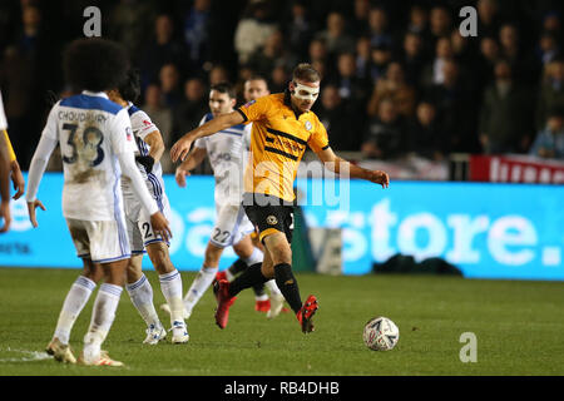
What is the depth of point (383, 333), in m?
8.391
